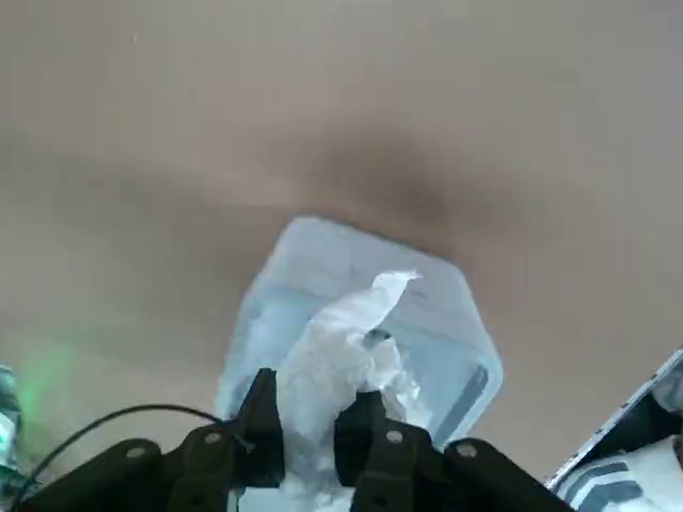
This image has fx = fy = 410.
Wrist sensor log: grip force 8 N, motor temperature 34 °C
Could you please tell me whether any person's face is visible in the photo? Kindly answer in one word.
No
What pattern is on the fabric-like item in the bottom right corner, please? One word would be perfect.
Stripes
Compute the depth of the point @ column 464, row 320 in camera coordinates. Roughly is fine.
Its depth is about 253 mm.
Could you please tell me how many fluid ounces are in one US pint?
There are 16 US fluid ounces in one US pint.
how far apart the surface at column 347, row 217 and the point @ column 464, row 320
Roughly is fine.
They're about 119 mm apart.
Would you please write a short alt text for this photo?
A black gripper holds a crumpled white tissue above a translucent plastic bin.
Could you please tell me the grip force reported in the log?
The reported grip force is 8 N.
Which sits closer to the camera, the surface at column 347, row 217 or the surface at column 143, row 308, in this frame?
The closer one is the surface at column 347, row 217.
